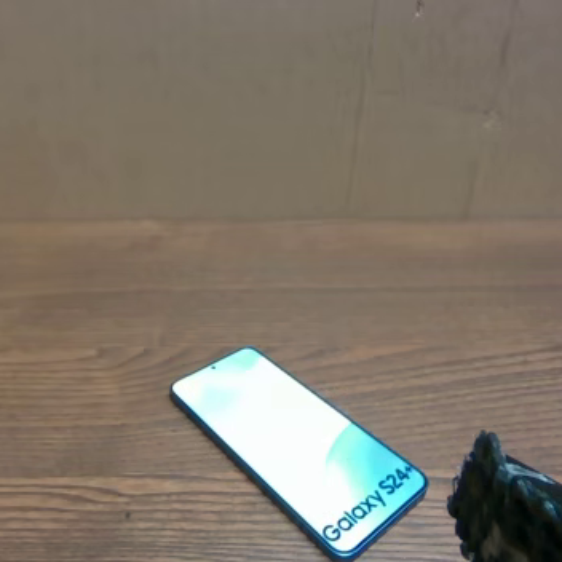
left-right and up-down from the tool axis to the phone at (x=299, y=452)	right 4.5 centimetres, then down 14.6 centimetres
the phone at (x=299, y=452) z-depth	30.2 centimetres
